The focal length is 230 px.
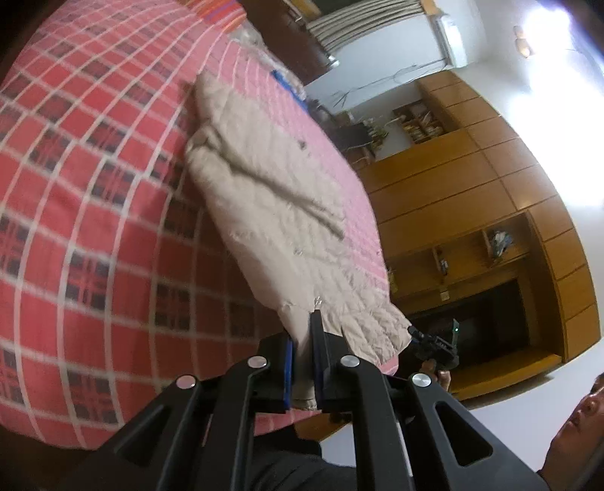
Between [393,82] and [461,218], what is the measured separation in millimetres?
2247

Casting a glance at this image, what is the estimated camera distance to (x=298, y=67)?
2090 mm

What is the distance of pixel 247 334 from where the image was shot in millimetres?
255

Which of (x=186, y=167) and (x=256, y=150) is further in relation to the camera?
(x=256, y=150)

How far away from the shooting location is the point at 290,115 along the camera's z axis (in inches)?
26.38

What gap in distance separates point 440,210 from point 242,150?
1.957 m

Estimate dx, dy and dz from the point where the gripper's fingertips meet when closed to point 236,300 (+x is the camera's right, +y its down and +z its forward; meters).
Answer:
(-0.076, 0.016, 0.130)

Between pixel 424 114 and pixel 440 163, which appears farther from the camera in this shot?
pixel 424 114

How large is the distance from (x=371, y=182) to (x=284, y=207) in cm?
210.4

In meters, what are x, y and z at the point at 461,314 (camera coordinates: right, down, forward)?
(1.740, 0.626, 2.037)

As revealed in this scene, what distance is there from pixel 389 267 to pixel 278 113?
1.803 metres

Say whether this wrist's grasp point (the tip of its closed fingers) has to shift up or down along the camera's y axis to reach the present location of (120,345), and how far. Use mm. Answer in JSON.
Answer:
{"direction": "down", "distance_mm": 38}

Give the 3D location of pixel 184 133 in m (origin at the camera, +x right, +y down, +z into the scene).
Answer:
(-0.168, -0.176, 0.265)

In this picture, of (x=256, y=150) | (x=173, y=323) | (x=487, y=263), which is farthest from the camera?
(x=487, y=263)

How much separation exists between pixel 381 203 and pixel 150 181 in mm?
2180

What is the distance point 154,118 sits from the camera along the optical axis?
22.2cm

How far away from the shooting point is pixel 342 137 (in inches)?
96.32

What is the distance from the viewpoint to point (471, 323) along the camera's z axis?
1.948m

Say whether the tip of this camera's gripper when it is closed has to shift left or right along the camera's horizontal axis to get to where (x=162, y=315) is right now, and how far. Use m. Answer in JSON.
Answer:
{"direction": "left", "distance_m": 0.129}

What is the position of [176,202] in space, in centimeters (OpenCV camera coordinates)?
(-14.3, -6.3, 23.1)

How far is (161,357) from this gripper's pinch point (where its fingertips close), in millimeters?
142

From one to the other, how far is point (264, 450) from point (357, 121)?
366.8cm

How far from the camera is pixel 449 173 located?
174.8 centimetres

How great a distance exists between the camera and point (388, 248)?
1975 millimetres

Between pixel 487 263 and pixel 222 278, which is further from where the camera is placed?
pixel 487 263

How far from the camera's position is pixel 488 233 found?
1524 millimetres

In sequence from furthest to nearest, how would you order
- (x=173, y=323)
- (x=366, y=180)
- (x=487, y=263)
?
(x=366, y=180)
(x=487, y=263)
(x=173, y=323)
